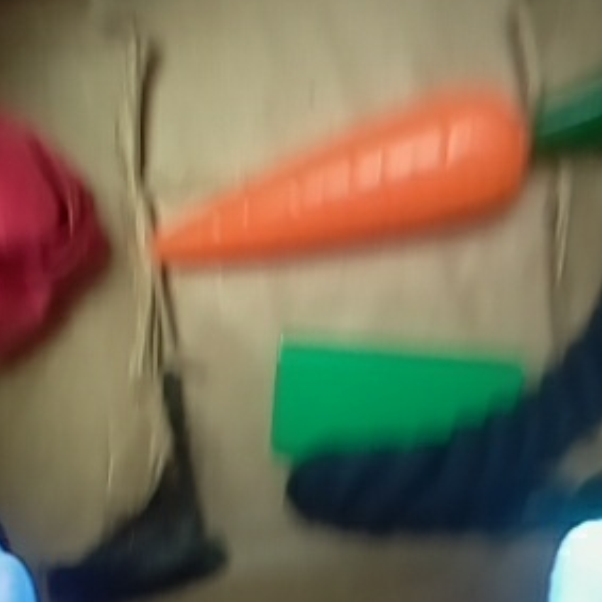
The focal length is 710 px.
So that the arms' paths don't cross, which object should the left-hand arm in the image handle, the orange carrot or the green wedge block at (343, 394)? Answer: the green wedge block
If you cut the photo vertically between the orange carrot and the green wedge block at (343, 394), would the green wedge block at (343, 394) be on the left-hand piece? Answer: yes
Measuring in pixels up from the bottom edge of the photo, is the orange carrot at a lesser height than the green wedge block at (343, 394)? Answer: no
